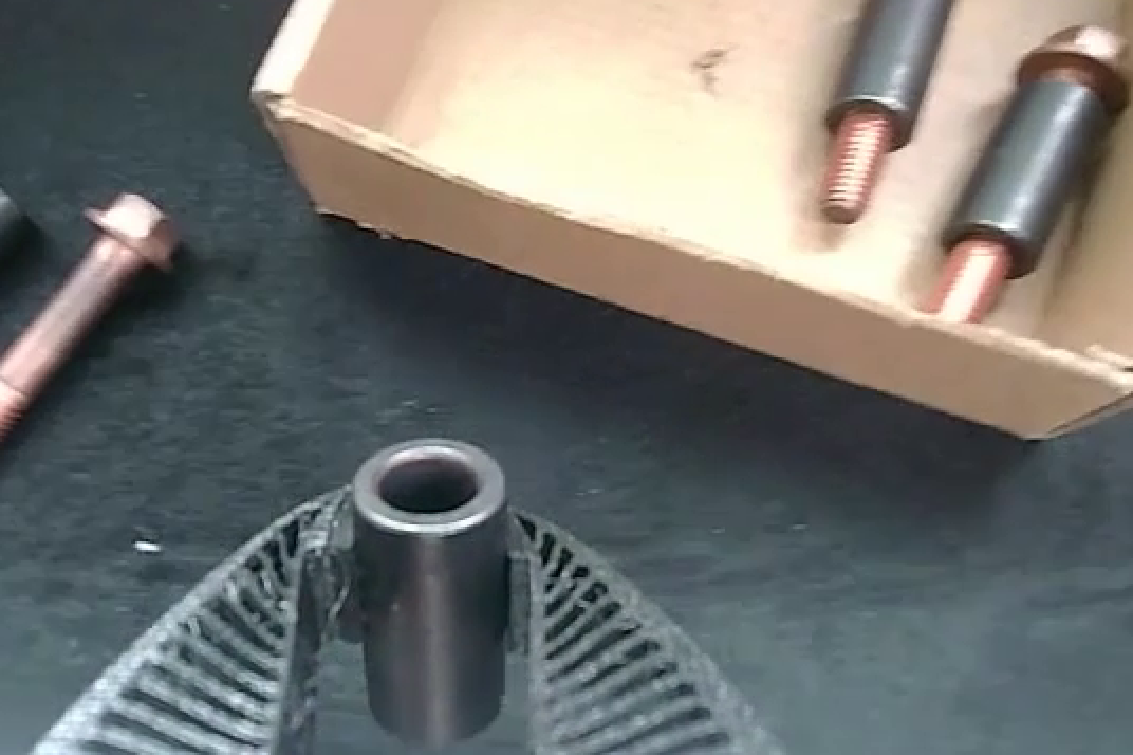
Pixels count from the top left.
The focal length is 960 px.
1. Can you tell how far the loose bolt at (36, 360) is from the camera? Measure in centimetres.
It's roughly 18.9cm from the lens.
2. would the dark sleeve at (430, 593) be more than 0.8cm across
yep
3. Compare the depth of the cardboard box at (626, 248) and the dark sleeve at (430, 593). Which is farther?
I think the cardboard box.
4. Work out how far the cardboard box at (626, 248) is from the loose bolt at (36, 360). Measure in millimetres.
Roughly 115mm.
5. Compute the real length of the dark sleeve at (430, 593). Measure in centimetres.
4.0cm end to end.
